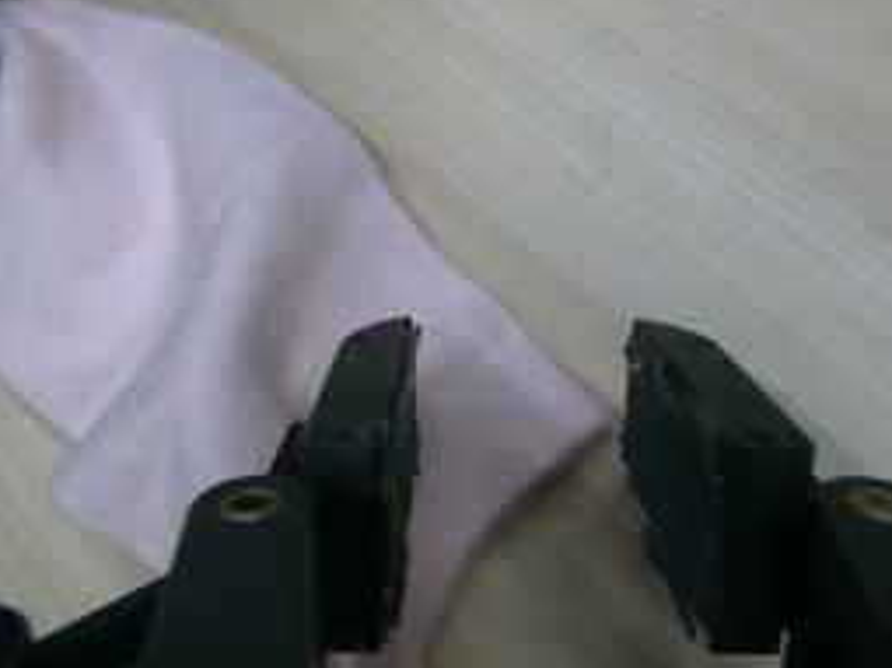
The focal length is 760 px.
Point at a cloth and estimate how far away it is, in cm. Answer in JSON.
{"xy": [166, 232], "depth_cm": 14.1}
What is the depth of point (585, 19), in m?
0.14
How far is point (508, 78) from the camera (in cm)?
14.1
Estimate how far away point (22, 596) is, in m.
0.13
